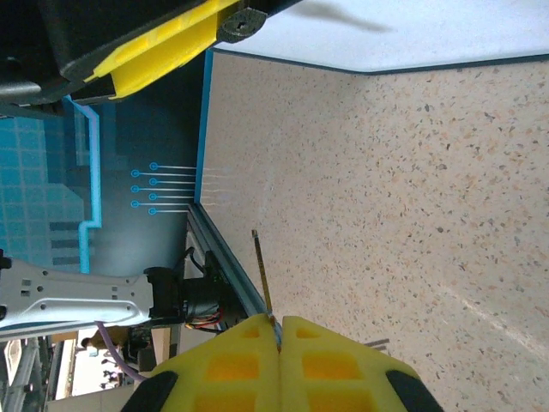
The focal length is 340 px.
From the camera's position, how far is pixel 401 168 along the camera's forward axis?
22.4cm

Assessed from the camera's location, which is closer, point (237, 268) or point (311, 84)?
point (311, 84)

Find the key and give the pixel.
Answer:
(262, 275)

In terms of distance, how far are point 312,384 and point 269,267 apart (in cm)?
35.5

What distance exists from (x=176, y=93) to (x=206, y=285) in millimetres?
431

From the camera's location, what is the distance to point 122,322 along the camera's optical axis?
0.454m

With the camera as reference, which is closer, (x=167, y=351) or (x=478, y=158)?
(x=478, y=158)

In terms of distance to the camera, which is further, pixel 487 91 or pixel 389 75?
pixel 389 75

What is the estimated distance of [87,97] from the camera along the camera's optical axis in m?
0.124

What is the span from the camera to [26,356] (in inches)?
208.40

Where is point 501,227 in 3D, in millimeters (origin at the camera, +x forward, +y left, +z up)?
(166, -112, -9)

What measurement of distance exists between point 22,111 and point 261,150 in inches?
13.85

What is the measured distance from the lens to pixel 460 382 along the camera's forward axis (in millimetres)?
186

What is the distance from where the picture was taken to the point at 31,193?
681mm

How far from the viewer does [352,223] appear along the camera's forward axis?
270 millimetres

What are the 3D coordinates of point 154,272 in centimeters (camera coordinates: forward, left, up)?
(51.0, 18.4, -9.6)

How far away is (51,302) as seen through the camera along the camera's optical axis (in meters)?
0.346

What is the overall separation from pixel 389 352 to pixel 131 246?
0.719m
